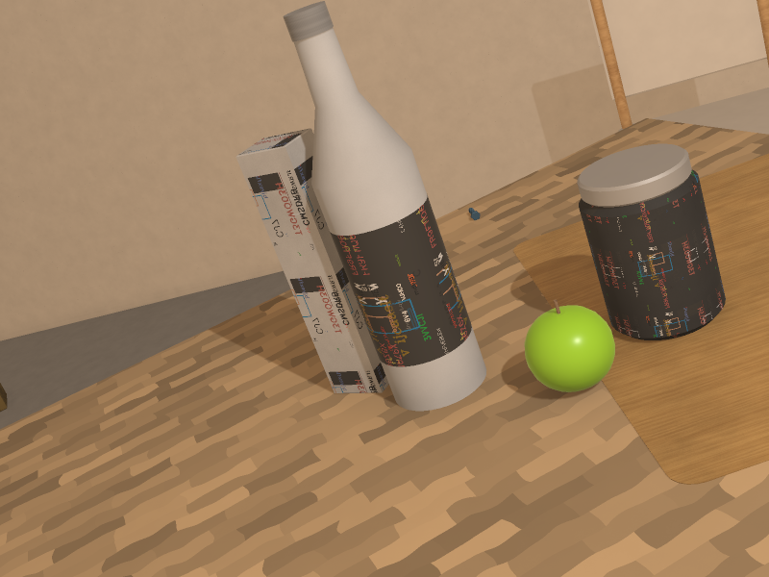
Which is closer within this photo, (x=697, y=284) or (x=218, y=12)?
(x=697, y=284)

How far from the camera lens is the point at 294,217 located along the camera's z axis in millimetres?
710

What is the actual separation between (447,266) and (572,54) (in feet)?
8.947

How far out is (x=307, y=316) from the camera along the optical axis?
0.757 m

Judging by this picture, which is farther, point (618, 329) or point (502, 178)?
point (502, 178)

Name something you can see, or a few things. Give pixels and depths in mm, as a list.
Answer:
- bottle (384, 231): 654 mm
- box (311, 260): 724 mm

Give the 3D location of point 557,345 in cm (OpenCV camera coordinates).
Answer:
(11.6, 3.9, 63.7)

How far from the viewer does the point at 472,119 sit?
11.162 ft

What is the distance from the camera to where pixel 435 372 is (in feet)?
2.290

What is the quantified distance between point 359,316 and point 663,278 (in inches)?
9.14

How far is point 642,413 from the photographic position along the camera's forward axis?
61.7cm

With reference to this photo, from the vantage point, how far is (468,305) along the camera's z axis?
0.855 m

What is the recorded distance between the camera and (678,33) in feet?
7.789

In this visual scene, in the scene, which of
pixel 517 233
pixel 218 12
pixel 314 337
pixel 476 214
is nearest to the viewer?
pixel 314 337

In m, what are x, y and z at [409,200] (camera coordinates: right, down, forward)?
(0.017, -0.061, 0.657)

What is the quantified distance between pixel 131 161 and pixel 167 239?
35.2 cm

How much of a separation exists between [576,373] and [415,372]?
0.123 m

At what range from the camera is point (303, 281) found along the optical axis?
0.739m
